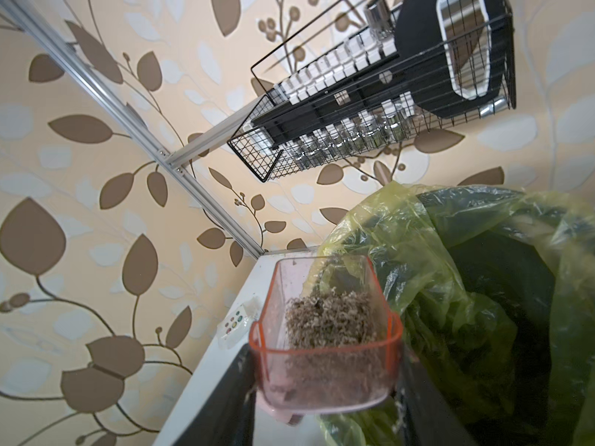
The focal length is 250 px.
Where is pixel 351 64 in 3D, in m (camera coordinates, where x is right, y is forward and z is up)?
(0.060, 0.264, 0.160)

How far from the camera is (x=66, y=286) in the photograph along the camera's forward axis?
64.5cm

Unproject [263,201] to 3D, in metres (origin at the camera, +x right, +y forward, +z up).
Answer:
(-0.096, 0.782, 0.062)

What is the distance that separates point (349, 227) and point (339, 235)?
1.4 cm

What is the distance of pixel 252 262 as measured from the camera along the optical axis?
3.353ft

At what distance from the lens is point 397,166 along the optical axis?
50.6cm

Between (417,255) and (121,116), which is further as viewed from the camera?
(121,116)

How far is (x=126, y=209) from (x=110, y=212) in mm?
38

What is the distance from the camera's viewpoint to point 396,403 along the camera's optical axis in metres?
0.082

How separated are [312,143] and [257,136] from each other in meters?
0.086

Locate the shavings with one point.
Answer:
[330, 320]

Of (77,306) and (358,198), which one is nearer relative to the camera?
(358,198)

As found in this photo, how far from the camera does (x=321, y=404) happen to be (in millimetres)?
93

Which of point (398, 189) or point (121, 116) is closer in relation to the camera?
point (398, 189)

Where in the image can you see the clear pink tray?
(311,389)

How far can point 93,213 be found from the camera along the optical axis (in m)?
0.704

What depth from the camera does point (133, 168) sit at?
2.571 feet

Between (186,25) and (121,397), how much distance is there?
2.665ft

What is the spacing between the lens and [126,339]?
27.82 inches
